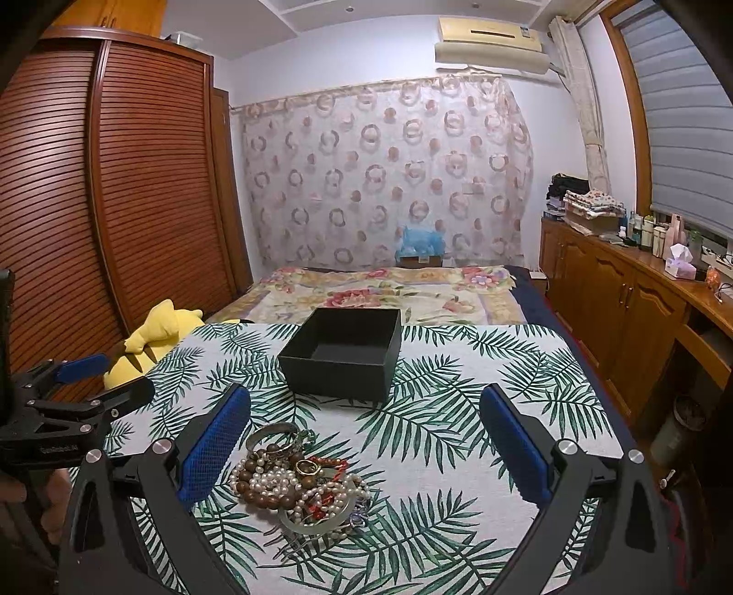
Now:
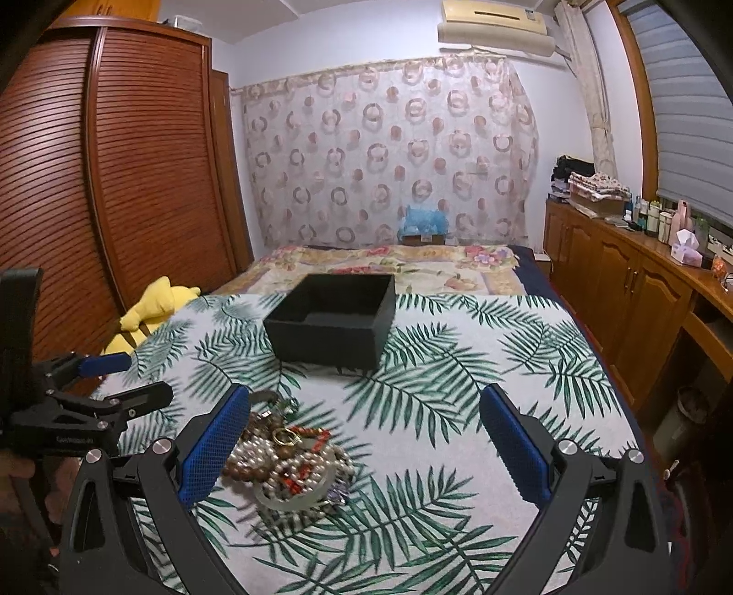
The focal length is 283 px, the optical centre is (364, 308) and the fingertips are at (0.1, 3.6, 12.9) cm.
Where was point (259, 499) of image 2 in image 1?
[285, 524]
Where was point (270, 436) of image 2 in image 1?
[292, 467]
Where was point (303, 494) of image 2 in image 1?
[326, 518]
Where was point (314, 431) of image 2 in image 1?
[332, 461]
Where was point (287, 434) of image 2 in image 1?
[308, 464]
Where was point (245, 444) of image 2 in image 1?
[268, 474]
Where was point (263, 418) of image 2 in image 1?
[283, 450]
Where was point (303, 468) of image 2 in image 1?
[326, 496]
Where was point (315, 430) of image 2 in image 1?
[333, 460]
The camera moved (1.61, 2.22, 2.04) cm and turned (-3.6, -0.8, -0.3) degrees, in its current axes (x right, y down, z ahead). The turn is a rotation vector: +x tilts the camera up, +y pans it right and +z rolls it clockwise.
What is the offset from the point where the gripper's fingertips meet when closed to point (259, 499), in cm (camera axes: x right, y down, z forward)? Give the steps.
Same point in image 1: (285, 524)
Lens distortion: too large to triangulate
Estimated depth ~ 16.1 cm
Right of the camera ~ -7.7 cm
Down from the camera ~ 13.9 cm
Offset = (right, down, depth) - fingertips = (-7.7, 13.9, 16.1) - (0.1, 3.6, 12.9) = (-7.8, 10.3, 3.2) cm
Between the fingers? no
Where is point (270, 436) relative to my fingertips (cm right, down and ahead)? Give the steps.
Same point in image 1: (292, 467)
Lens distortion: large, but it has little effect on this depth
With the camera's turn undone = (292, 467) rotated by (3.6, 0.8, 0.3) degrees = (298, 444)
Shift in x = 298 - 270 = 28 px
Pixels from centre = 298 - 364 = -66 px
Depth = (focal length * move right - pixels from centre * move ahead) / shift = (283 * 1.61 - (-66) * 2.04) / 28 = (455.63 - (-134.64)) / 28 = 590.27 / 28 = 21.1 cm
Right of the camera ~ -7.9 cm
Down from the camera ~ 10.8 cm
Offset = (right, down, depth) - fingertips = (-7.9, 10.8, 21.1) - (0.1, 3.6, 12.9) = (-8.0, 7.2, 8.2) cm
Between the fingers? no
